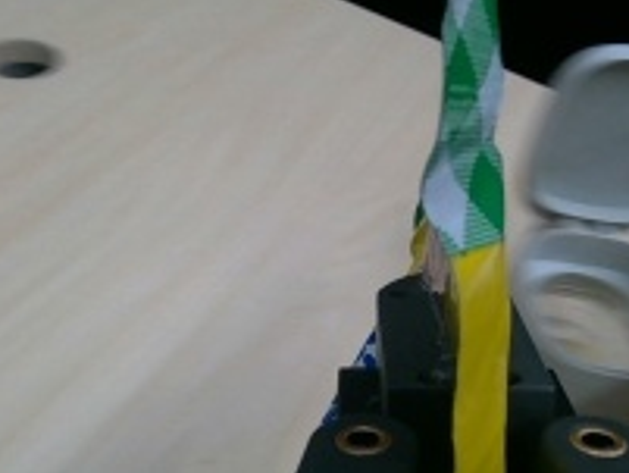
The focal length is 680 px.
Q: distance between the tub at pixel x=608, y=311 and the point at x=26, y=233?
0.303 m.
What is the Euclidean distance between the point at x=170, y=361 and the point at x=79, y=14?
0.329 m.
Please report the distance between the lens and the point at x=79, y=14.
0.545 m.
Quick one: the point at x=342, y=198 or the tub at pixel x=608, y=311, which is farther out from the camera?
The point at x=342, y=198.
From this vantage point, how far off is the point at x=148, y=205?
0.411 m.
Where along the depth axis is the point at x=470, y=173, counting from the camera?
0.078 m.
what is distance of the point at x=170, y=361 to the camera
0.336 m.
